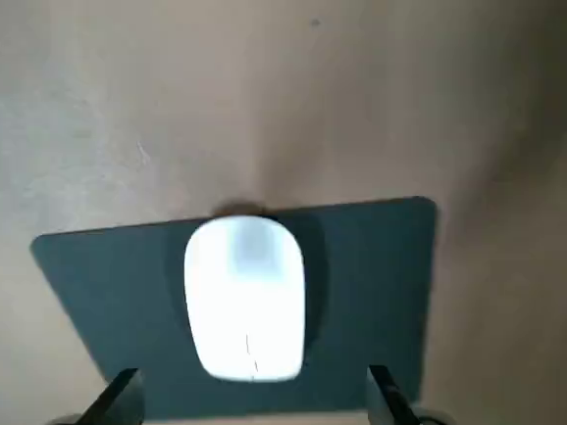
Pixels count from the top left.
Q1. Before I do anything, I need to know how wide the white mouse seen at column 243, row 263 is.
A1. 59 mm.

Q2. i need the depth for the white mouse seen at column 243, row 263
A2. 178 mm.

